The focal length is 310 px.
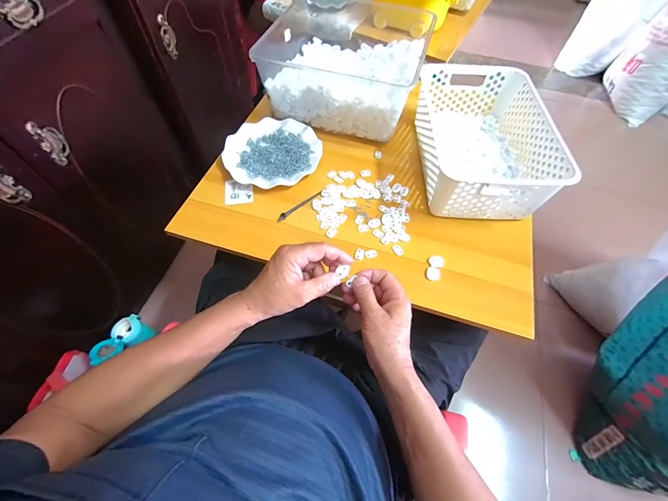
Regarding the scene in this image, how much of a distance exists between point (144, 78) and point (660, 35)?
2014mm

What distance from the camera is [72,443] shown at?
29.4cm

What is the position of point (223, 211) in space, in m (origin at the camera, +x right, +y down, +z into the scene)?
(-0.193, -0.067, 0.543)

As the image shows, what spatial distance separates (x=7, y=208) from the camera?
532mm

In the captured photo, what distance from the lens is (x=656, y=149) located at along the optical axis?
4.511ft

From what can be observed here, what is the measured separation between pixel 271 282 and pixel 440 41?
0.864 metres

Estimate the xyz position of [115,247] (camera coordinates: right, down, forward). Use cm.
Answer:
(-55.2, -0.7, 78.8)

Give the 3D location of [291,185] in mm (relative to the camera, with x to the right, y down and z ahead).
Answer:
(-78, -118, 570)

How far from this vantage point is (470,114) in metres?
0.674

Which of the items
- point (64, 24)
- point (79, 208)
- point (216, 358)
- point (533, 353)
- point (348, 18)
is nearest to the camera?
point (216, 358)

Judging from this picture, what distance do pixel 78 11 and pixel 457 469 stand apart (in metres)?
0.909

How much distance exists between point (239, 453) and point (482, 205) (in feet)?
1.537

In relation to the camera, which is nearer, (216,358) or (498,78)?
(216,358)

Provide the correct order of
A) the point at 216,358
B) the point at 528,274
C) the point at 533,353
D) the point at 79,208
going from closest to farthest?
1. the point at 216,358
2. the point at 528,274
3. the point at 79,208
4. the point at 533,353

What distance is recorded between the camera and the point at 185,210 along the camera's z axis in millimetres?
539

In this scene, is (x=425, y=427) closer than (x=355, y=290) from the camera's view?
Yes

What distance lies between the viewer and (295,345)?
48.2 centimetres

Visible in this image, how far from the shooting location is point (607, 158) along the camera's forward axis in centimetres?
149.7

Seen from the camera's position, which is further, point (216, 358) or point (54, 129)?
point (54, 129)

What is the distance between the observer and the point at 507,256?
1.684 ft

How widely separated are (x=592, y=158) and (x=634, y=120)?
23.0 cm

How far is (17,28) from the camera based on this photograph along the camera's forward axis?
0.480m

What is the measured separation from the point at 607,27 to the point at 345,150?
1849 mm
